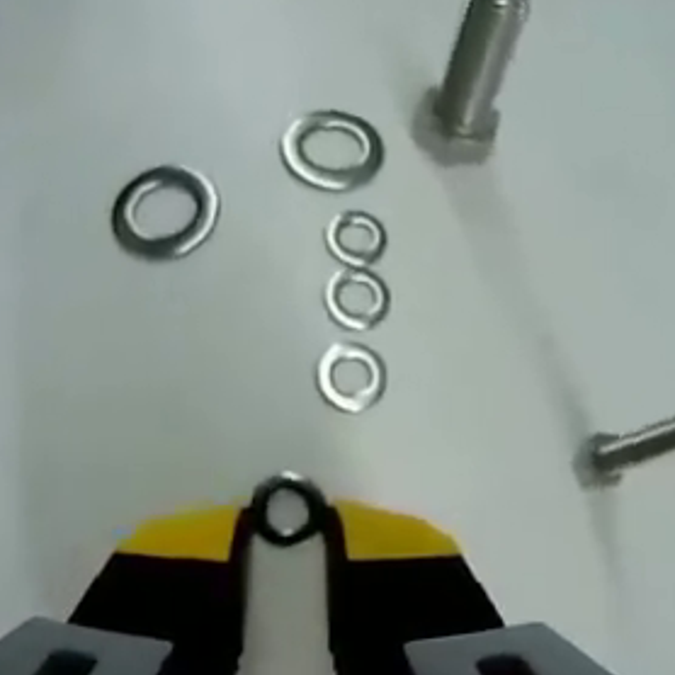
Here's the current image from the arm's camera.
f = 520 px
**What width must the gripper clear to close on the small washer at (353,404)?**
~20mm.

